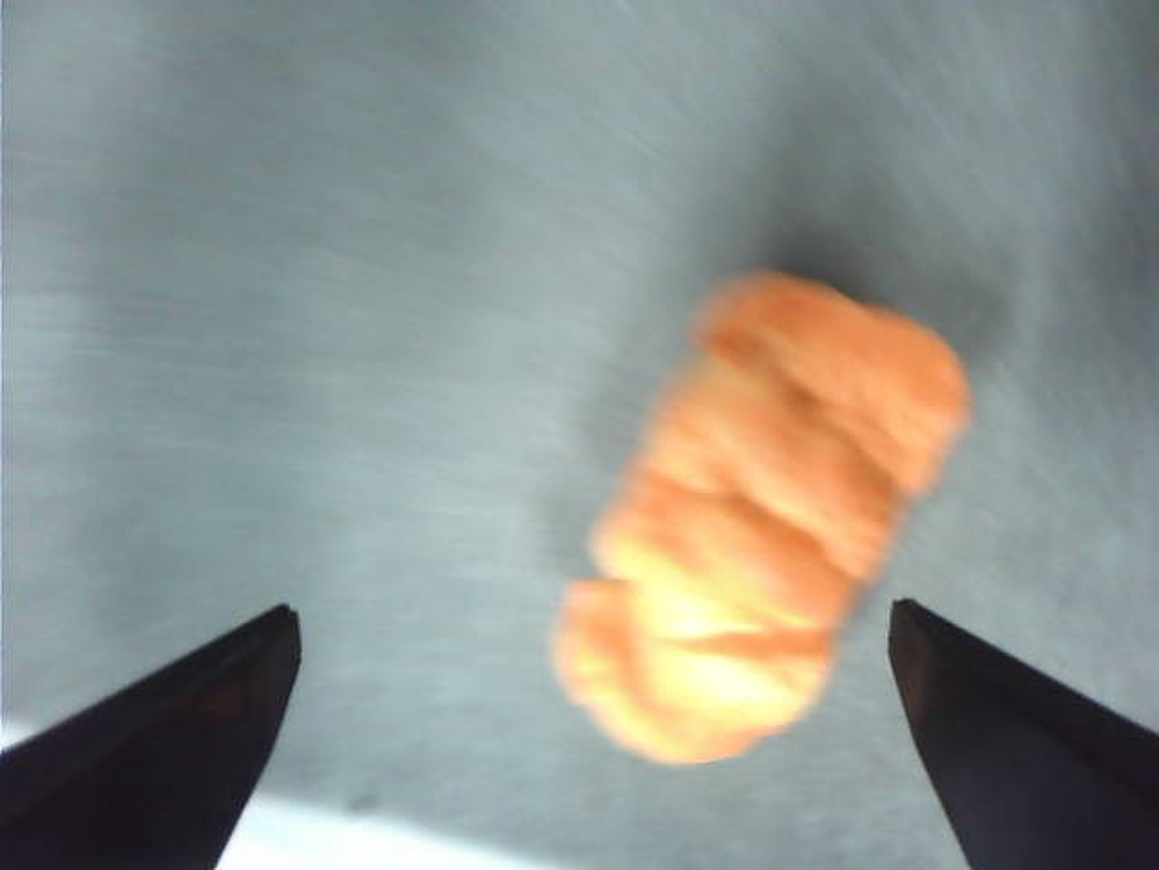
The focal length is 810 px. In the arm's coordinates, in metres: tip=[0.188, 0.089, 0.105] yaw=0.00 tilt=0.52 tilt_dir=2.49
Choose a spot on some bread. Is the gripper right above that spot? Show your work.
Bread: pixel (752, 517)
Spot straight below the gripper: (695, 564)
Offset right in the picture ≈ 0.011 m
Offset up in the picture ≈ 0.011 m
Picture right, in the arm's axes = (cos(yaw), sin(yaw)) = (cos(0.00), sin(0.00)) = (1.000, 0.000)
Picture up, in the arm's axes = (-sin(yaw), cos(yaw)) = (0.000, 1.000)
Move = offset right * picture right + offset up * picture up = 0.011 * (1.000, 0.000) + 0.011 * (0.000, 1.000) = (0.011, 0.011) m
Target = tip + move = (0.188, 0.089) + (0.011, 0.011) = (0.199, 0.100) m
Length of the move = sqrt(0.011^2 + 0.011^2) = 0.016 m
Lined up (within 0.02 m)? 0.016 < 0.02, so yes
